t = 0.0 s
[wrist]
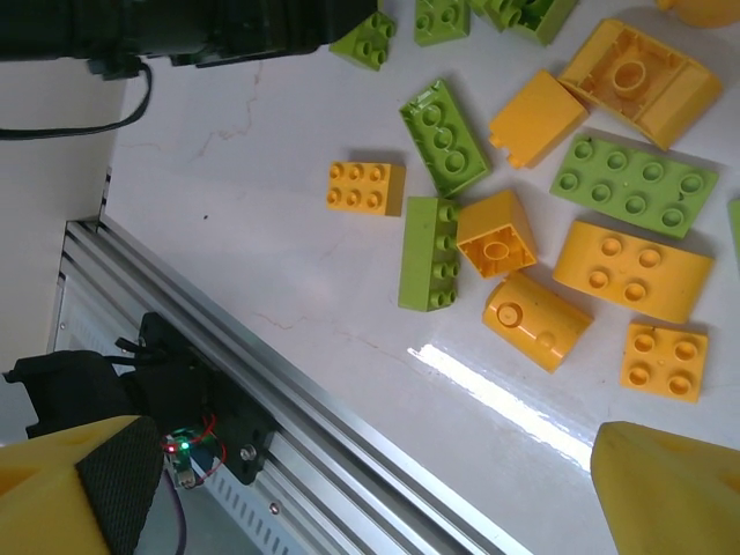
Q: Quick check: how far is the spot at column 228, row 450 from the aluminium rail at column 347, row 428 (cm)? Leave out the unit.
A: 12.9
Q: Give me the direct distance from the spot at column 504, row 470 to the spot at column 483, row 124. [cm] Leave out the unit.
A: 20.2
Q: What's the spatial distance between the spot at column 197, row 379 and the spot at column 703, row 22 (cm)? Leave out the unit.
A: 41.2
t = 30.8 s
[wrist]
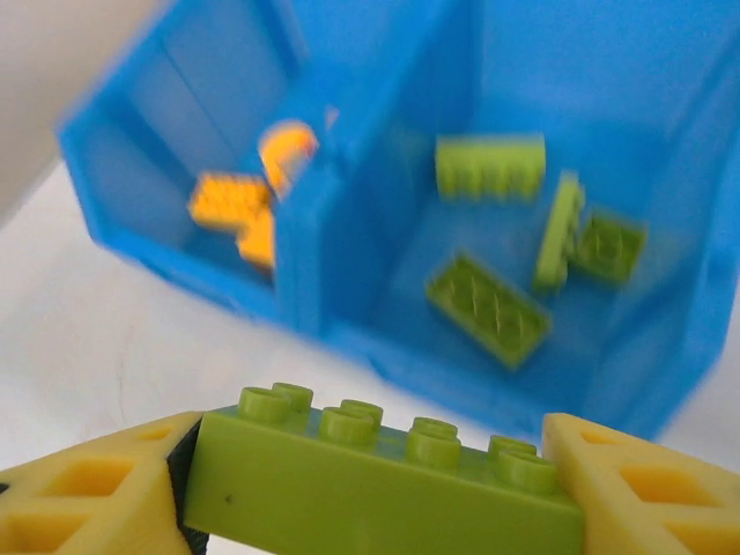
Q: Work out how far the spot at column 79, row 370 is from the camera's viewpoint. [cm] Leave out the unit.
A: 30.2
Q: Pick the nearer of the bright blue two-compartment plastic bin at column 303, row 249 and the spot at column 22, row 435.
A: bright blue two-compartment plastic bin at column 303, row 249
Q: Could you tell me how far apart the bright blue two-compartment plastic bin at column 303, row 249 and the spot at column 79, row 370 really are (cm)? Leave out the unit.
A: 21.4
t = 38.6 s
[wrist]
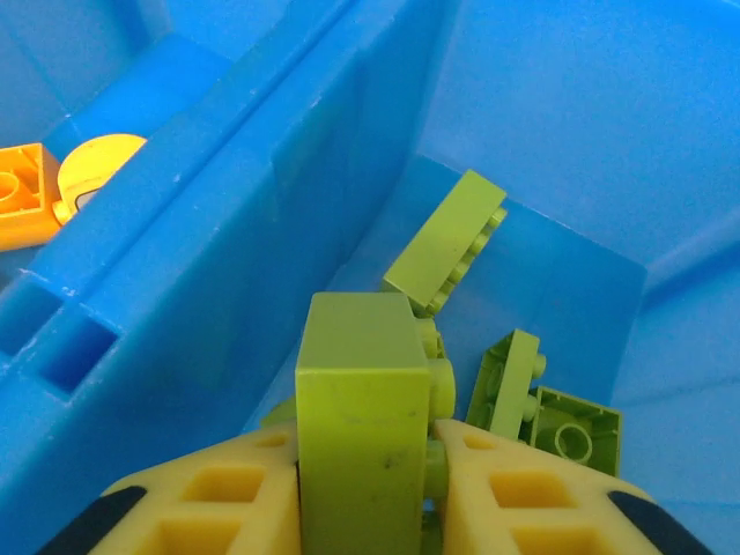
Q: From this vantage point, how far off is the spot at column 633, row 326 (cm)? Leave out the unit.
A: 20.1
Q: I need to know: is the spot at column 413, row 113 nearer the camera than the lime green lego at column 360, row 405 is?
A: no
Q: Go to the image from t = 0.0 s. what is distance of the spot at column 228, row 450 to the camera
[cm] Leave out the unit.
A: 39.7
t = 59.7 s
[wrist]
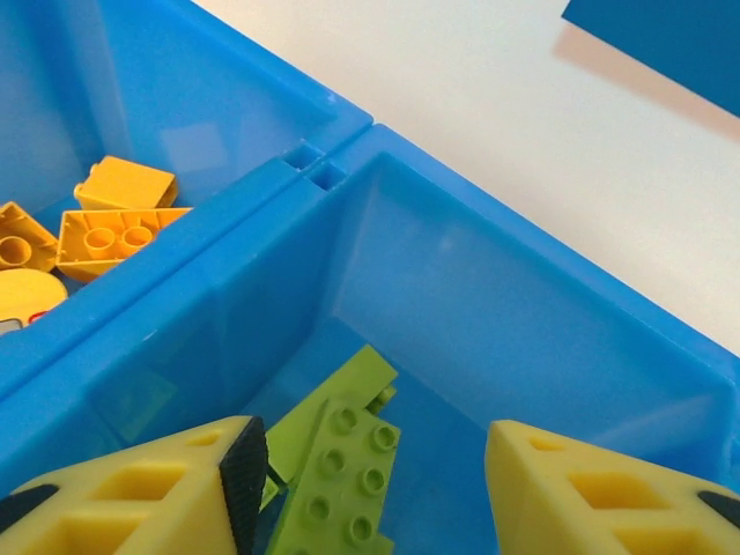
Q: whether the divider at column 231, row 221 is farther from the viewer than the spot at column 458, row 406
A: no
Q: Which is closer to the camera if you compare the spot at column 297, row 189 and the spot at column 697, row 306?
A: spot at column 297, row 189
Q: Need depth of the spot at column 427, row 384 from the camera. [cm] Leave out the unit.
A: 22.5
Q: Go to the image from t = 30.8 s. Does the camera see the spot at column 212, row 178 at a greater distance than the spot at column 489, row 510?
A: yes
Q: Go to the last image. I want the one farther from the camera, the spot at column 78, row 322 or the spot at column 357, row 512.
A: spot at column 357, row 512
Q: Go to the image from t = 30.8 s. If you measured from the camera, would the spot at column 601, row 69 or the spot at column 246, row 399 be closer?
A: spot at column 246, row 399
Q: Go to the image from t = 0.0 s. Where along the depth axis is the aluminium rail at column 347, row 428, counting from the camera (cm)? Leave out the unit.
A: 33.7
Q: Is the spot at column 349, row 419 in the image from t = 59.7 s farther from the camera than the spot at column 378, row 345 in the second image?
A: no
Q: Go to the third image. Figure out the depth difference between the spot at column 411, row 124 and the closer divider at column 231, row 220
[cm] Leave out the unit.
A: 9.8
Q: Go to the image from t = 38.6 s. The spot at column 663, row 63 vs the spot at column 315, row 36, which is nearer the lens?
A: spot at column 315, row 36
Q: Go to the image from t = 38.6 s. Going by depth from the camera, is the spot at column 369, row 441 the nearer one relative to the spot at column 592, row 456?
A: yes
